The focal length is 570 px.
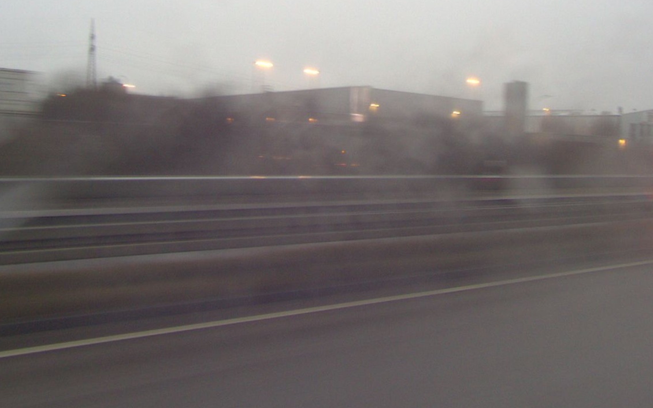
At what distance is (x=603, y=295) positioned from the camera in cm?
652

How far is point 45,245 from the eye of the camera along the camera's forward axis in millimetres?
5037

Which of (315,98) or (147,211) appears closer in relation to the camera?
(147,211)

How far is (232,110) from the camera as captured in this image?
84.7 feet

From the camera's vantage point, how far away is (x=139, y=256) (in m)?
6.65

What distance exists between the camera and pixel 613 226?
11245mm

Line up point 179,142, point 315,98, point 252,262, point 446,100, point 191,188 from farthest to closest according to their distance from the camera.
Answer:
point 446,100 → point 315,98 → point 179,142 → point 252,262 → point 191,188

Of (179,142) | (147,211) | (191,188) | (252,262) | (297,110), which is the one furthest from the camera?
(297,110)

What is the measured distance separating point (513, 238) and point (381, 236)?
2275 millimetres

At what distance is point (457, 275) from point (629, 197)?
4.97 m

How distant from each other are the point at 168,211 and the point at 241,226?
80cm

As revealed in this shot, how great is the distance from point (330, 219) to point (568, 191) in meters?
5.84

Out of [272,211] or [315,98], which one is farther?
[315,98]

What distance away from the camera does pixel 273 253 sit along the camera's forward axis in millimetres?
7015

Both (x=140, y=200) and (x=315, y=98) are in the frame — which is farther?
(x=315, y=98)

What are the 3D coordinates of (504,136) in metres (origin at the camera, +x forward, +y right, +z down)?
(29.95, 9.25, -3.43)

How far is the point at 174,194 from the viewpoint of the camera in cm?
589

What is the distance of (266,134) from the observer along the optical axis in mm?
23419

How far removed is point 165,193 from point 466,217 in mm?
4270

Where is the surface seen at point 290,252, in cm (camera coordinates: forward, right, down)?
(739, -47, 60)

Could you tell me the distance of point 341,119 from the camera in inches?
1096

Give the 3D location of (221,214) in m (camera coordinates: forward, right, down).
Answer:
(6.00, -1.11, 0.11)

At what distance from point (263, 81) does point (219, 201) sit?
20.9 metres
